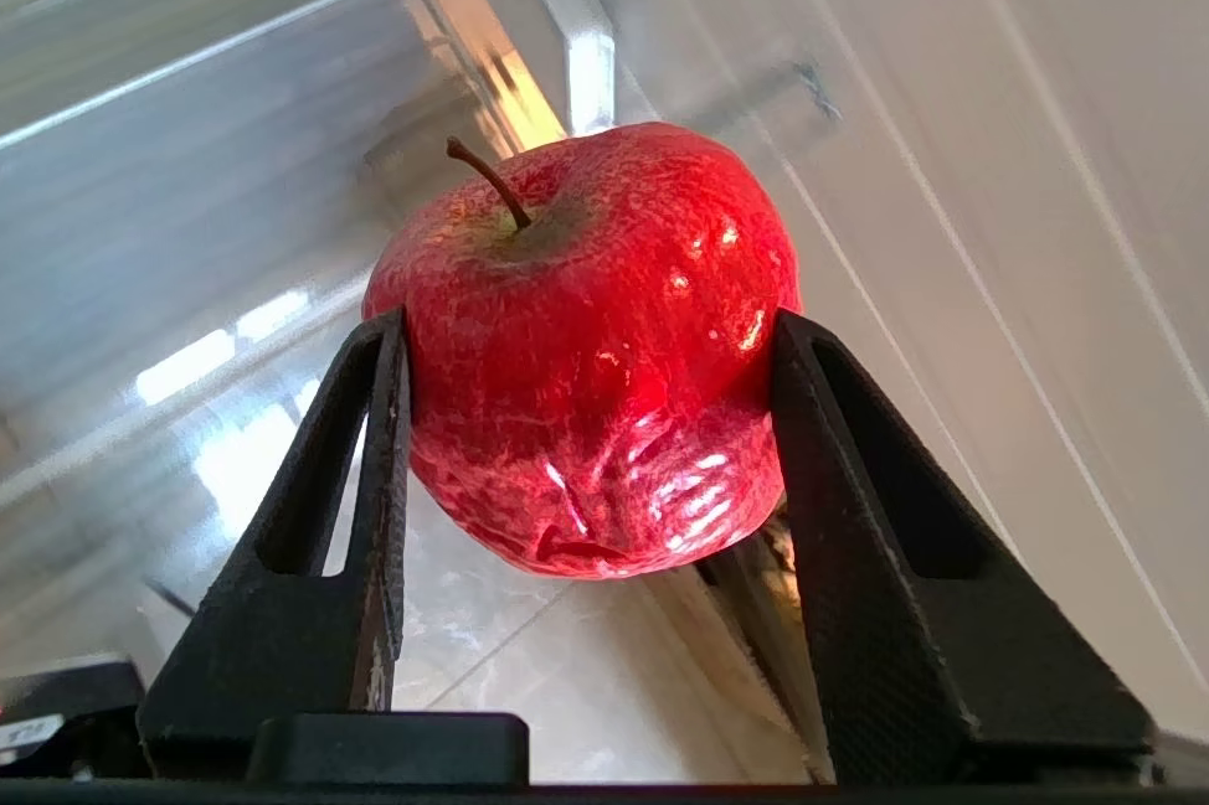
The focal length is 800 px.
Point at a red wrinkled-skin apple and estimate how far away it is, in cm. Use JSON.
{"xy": [591, 298], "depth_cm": 10.9}
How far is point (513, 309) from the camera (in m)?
0.112
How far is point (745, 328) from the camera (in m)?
0.114
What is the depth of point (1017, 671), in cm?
6.8
